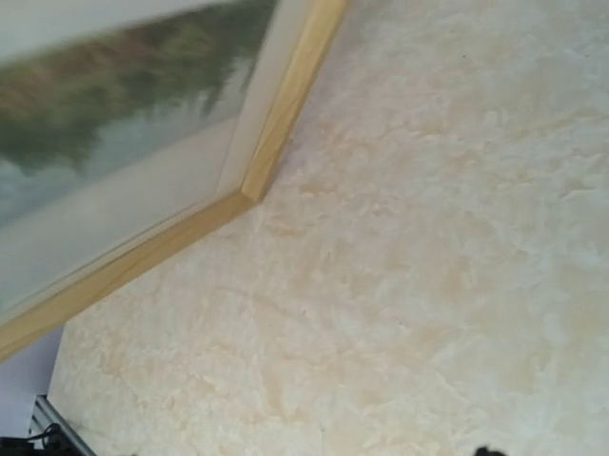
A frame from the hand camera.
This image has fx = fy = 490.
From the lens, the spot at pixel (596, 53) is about 0.347 m away.
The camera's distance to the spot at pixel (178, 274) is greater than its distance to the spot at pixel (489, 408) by 0.304 m.
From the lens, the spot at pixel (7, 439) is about 0.601 m away.
